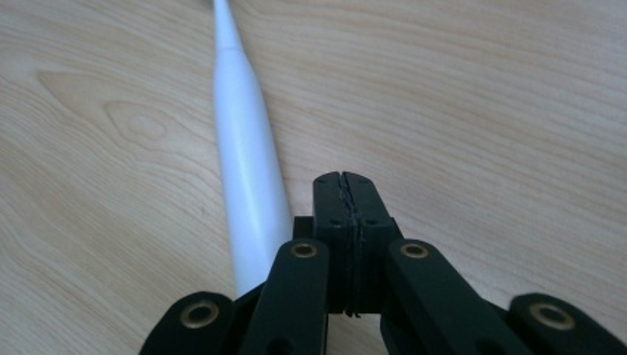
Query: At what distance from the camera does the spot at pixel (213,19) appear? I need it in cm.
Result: 19.5
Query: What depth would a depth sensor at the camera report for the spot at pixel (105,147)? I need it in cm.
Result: 16.4
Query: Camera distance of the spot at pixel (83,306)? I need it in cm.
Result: 13.2
